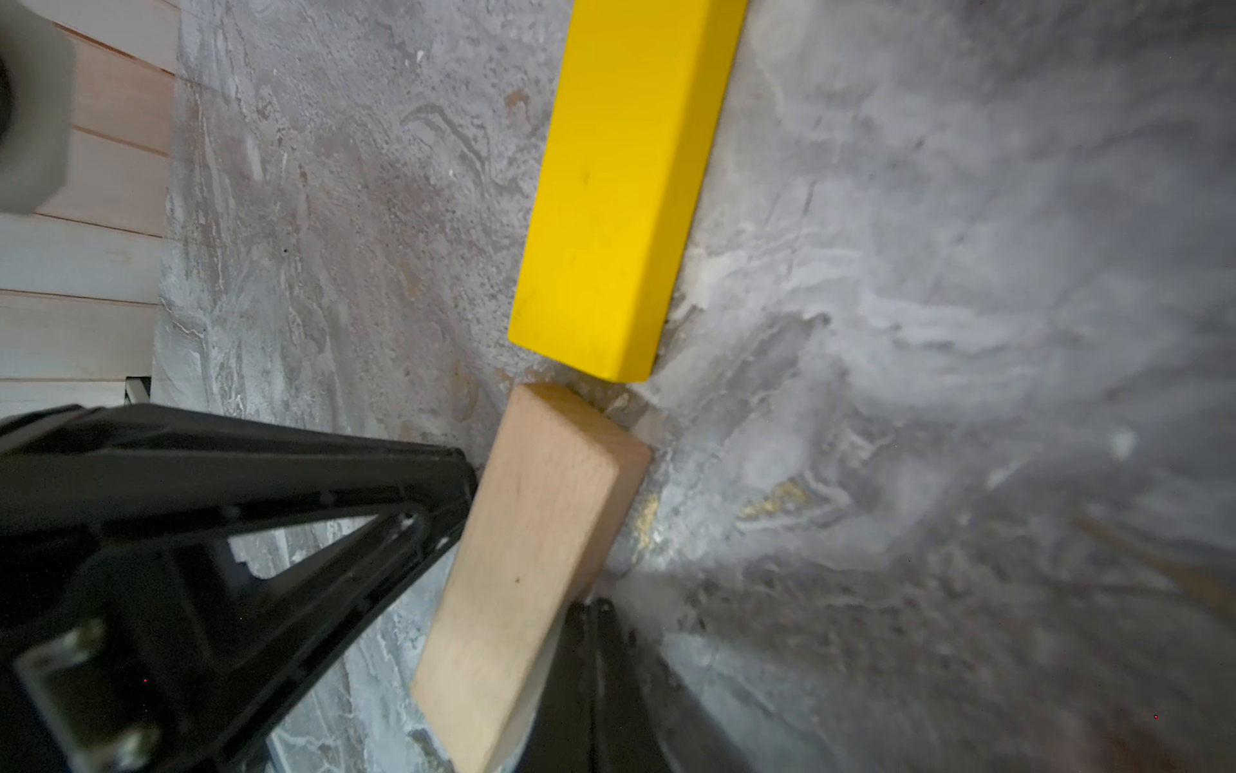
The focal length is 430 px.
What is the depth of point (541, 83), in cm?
10.7
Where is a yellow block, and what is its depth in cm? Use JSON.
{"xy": [649, 52], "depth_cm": 7.2}
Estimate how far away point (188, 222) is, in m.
0.29
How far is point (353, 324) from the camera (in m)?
0.16
